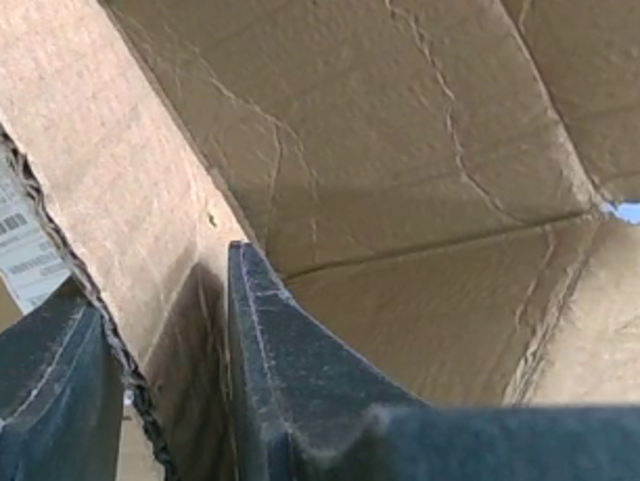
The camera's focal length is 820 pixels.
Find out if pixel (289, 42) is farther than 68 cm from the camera No.
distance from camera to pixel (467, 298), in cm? 31.8 cm.
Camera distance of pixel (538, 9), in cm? 27.2 cm, roughly.
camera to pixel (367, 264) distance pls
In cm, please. It's 37.1 cm away.
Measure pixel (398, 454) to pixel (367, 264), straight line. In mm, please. I get 336 mm.
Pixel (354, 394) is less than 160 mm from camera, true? Yes.
